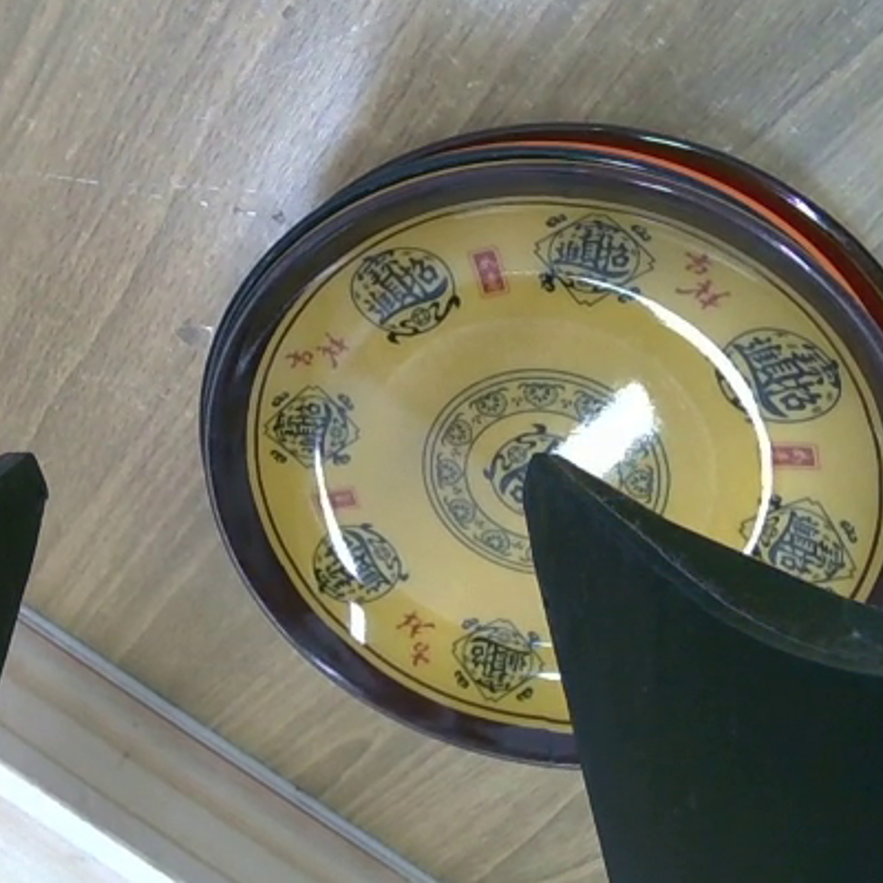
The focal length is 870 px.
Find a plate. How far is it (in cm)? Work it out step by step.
Pixel: (616, 299)
Edges: (245, 575), (882, 272)
Size in the image = √((882 - 245)² + (575 - 272)²) = 705 px
Physical size ≈ 15.5 cm
Depth = focal length × physical size / size in the image = 870 × 15.5 / 705 = 19.1 cm
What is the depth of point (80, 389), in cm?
26.0
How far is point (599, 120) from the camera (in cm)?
18.5
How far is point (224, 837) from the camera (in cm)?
28.4
